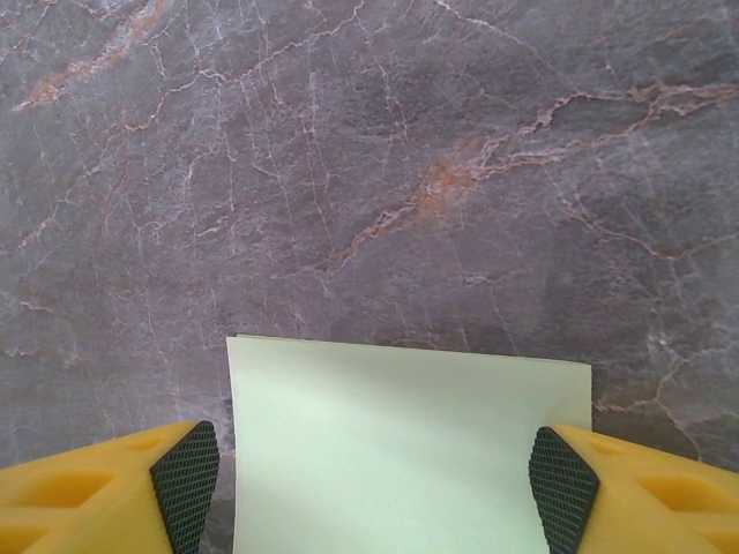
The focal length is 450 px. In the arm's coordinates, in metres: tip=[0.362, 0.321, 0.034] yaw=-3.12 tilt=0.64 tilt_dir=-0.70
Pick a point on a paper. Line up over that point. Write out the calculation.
Paper: at (375, 449)
Where the gripper would land: (409, 417)
Gap right in the picture ~ -0.009 m
Gap up in the picture ~ -0.010 m
Picture right, in the arm's axes = (cos(yaw), sin(yaw)) = (cos(-3.12), sin(-3.12)) = (-1.000, -0.022)
Picture up, in the arm's axes = (-sin(yaw), cos(yaw)) = (0.022, -1.000)
Move = gap right * picture right + gap up * picture up = -0.009 * (-1.000, -0.022) + (-0.010) * (0.022, -1.000) = (0.009, 0.010) m
Goal = tip + move = (0.362, 0.321) + (0.009, 0.010) = (0.371, 0.331) m
Distance to move = sqrt(0.009**2 + 0.010**2) = 0.013 m
Already lined up (within 0.02 m)? 0.013 < 0.02, so yes
